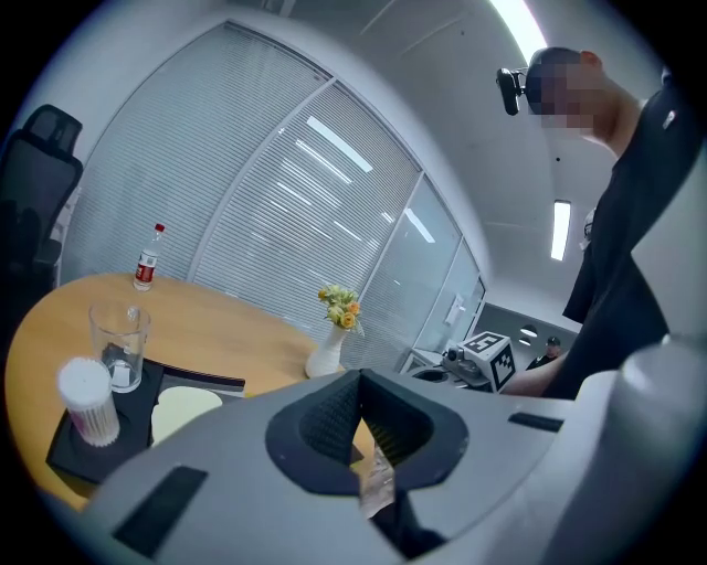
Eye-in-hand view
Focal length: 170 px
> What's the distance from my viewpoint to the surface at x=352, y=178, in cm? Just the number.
105.8
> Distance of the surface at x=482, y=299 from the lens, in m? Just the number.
3.084
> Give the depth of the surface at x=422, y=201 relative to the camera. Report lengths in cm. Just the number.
144.9
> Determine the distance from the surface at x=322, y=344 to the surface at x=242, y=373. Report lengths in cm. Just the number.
25.0
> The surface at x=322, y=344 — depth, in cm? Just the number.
51.9
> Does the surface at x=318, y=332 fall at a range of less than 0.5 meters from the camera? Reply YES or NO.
NO
